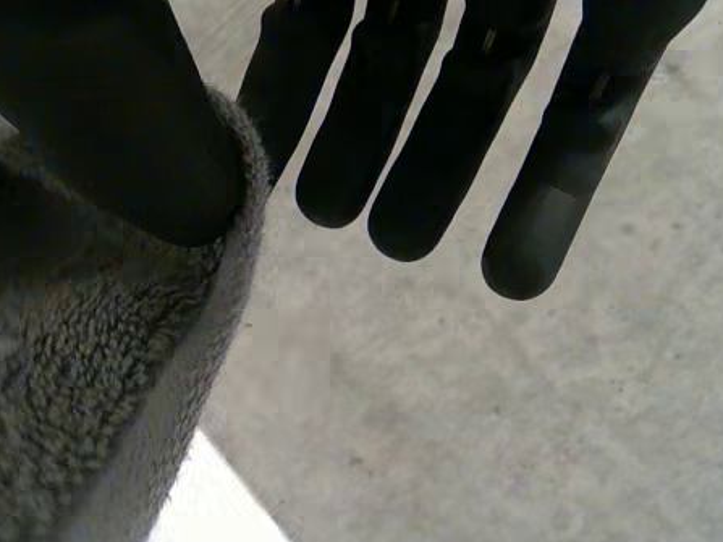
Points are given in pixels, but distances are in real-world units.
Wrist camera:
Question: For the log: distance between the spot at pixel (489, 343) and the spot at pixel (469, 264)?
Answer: ~0.076 meters.

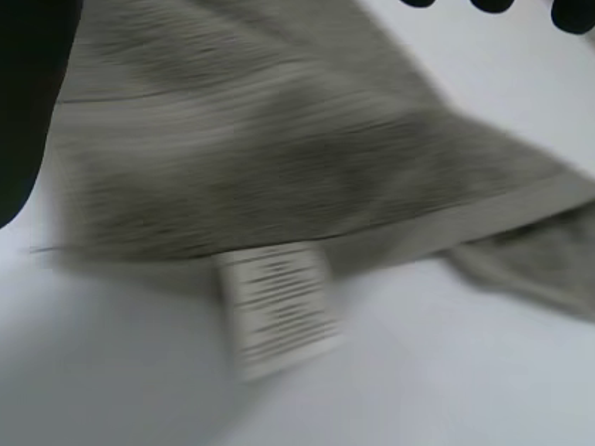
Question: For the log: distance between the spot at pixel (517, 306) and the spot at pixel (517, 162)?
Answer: ~0.106 meters.

